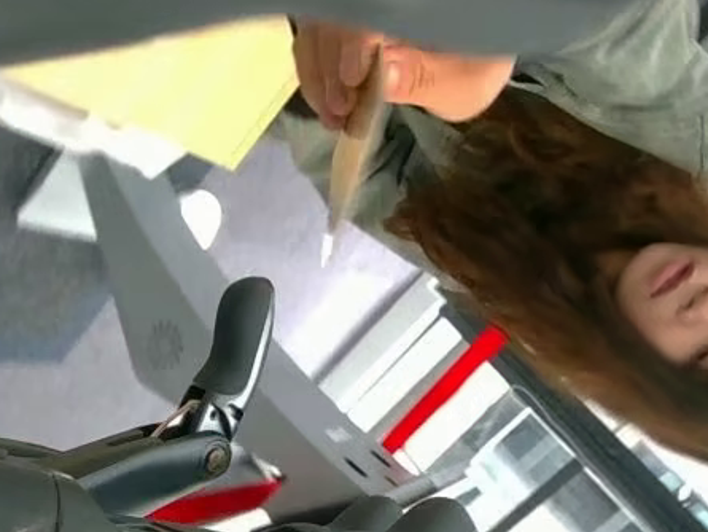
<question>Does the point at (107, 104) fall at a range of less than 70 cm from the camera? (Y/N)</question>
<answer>Y</answer>
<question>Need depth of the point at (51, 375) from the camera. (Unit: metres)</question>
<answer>1.824</answer>
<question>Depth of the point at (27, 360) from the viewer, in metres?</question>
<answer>1.720</answer>
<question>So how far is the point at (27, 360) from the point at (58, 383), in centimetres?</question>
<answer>17.8</answer>
